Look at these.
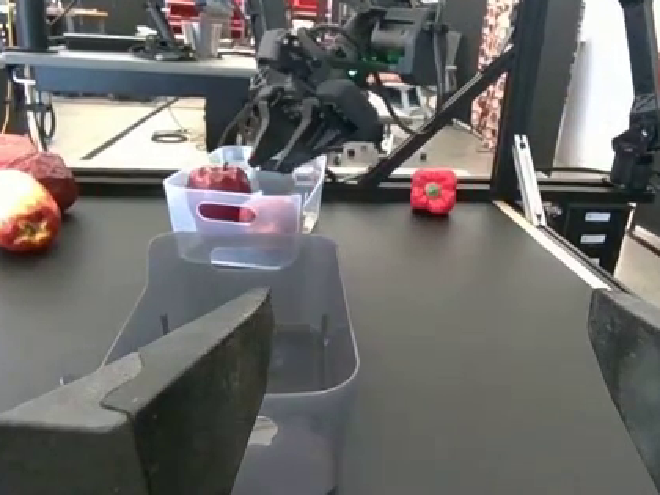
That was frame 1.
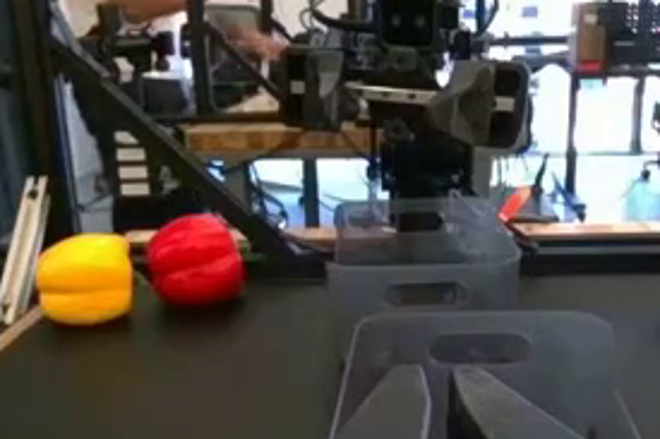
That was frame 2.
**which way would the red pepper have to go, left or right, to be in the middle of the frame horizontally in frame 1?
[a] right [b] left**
[b]

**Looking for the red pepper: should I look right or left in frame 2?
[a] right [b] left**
[b]

